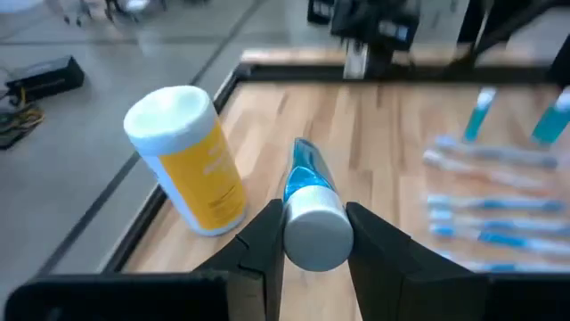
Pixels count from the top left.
Is a white cap visible? Return a boolean.
=> True
Find which of the white lid at pixel (169, 111) and the surface at (401, 292) lies farther from the camera. If something is missing from the image, reply "NOT_FOUND".
=> The white lid at pixel (169, 111)
